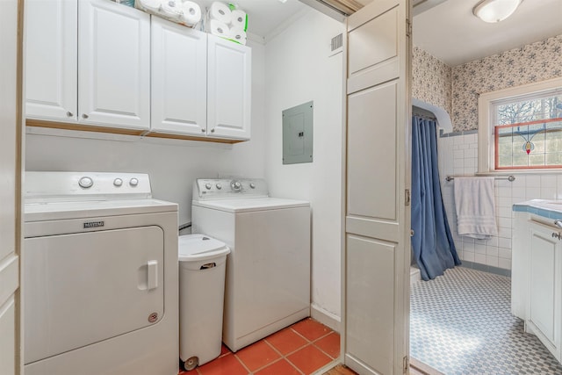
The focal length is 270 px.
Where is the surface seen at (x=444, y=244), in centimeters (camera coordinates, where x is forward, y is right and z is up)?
(324, 199, -69)

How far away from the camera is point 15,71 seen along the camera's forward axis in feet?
1.96

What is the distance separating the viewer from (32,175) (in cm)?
152

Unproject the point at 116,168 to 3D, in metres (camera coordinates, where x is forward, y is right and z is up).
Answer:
(1.92, -1.19, 0.14)

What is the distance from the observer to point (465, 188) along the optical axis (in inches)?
126

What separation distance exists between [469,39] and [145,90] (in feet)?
10.1

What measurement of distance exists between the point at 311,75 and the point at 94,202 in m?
1.78

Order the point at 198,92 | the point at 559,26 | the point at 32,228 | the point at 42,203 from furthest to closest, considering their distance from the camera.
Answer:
the point at 559,26 > the point at 198,92 > the point at 42,203 > the point at 32,228

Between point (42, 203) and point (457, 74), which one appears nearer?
point (42, 203)

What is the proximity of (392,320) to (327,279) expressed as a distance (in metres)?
0.73

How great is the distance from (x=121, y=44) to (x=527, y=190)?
3.91 metres

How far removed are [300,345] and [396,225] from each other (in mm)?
1098

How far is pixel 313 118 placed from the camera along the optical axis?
213 cm

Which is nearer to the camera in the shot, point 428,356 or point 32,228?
point 32,228

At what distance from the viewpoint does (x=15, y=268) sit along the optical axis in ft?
1.98

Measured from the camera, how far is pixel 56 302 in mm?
1177

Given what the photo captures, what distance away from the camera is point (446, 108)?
130 inches

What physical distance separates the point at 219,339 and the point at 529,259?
211cm

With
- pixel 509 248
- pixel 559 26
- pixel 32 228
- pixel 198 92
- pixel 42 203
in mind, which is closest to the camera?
pixel 32 228

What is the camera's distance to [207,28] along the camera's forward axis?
202 cm

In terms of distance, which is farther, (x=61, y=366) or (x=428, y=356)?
(x=428, y=356)

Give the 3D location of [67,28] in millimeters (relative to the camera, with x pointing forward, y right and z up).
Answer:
(1461, -1173, 872)

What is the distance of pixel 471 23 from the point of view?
241cm
